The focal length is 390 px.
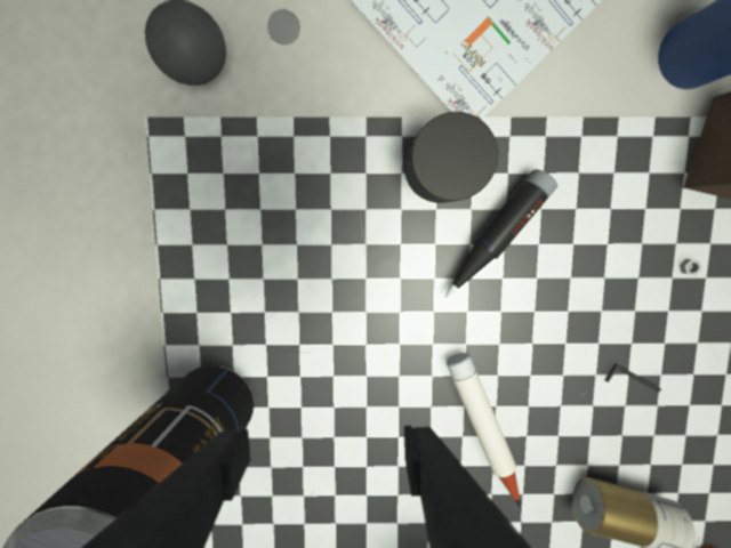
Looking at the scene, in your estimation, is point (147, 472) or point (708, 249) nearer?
point (147, 472)

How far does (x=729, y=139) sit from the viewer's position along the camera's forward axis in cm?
21.8

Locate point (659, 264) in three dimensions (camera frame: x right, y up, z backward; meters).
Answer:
(0.190, 0.006, -0.251)

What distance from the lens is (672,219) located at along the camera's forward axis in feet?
0.811

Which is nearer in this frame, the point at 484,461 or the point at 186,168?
the point at 186,168

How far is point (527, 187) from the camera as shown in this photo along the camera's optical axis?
9.00 inches

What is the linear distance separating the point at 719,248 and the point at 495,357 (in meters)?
0.158

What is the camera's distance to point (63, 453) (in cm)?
27.0

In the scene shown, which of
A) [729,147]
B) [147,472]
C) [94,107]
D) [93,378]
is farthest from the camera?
[93,378]

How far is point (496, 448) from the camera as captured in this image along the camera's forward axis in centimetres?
25.2

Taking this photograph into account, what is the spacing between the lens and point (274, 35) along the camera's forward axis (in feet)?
0.755

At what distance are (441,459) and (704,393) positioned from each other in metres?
0.283

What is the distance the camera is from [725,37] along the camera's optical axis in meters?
0.193

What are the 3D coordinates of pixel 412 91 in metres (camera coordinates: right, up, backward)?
(0.029, 0.111, -0.237)

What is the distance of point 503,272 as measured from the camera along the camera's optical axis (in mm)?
251

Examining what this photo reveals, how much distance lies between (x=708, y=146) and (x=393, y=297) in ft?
0.679

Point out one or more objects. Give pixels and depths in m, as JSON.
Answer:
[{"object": "cylinder", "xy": [451, 158], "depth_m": 0.202}, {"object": "ball", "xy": [185, 42], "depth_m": 0.197}, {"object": "can", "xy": [139, 458], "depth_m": 0.159}, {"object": "nut", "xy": [693, 270], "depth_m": 0.250}, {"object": "coin", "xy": [283, 26], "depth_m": 0.229}, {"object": "marker", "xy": [505, 225], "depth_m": 0.229}]

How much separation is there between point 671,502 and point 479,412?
0.473 feet
